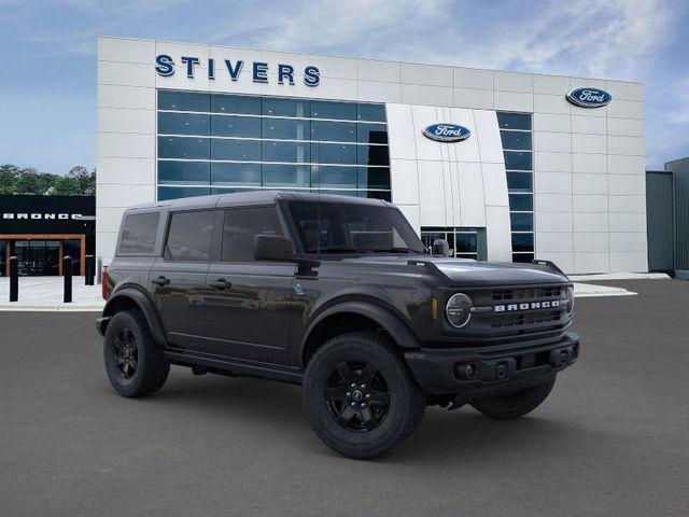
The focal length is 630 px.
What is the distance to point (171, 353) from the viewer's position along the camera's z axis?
6.07 metres

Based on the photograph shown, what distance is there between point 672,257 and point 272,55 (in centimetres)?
2840

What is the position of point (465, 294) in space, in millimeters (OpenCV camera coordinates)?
(825, 246, 4266)

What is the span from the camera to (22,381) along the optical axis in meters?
7.20

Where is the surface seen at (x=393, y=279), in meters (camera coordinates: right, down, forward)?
(0.34, 0.15, 4.39)

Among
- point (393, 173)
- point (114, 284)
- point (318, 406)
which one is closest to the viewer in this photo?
point (318, 406)

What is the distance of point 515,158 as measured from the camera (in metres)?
35.2

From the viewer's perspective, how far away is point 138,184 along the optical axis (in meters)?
29.6

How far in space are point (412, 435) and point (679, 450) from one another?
2.01 metres

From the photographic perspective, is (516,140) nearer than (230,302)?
No

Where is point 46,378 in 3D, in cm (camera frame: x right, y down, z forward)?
(-351, 142, 739)

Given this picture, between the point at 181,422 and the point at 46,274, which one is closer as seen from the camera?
the point at 181,422

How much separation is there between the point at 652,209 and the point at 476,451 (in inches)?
1605

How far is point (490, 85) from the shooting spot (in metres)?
34.9

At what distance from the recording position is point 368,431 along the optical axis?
14.6ft

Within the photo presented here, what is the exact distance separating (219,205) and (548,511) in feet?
12.5

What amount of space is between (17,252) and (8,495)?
37.7m

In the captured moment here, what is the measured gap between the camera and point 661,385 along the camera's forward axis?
7.13 meters

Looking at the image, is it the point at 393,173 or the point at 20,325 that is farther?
the point at 393,173

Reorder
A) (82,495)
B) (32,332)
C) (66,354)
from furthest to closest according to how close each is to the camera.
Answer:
(32,332) → (66,354) → (82,495)

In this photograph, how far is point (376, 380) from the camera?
4504mm

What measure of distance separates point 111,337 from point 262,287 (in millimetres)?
2412

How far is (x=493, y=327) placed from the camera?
442 centimetres
